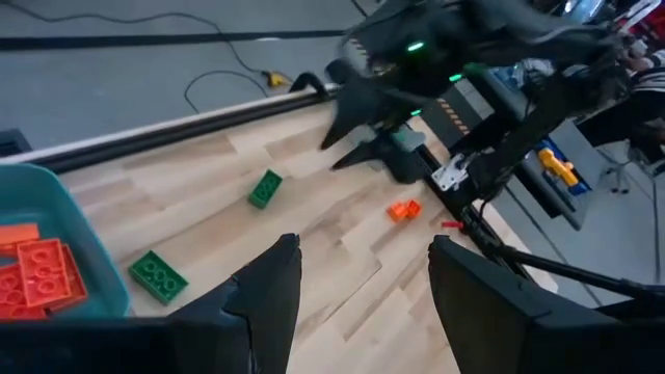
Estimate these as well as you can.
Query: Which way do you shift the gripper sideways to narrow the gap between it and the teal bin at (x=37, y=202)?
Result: left
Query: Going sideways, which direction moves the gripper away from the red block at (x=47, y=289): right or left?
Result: right
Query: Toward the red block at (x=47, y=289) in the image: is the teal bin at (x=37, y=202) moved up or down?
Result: down
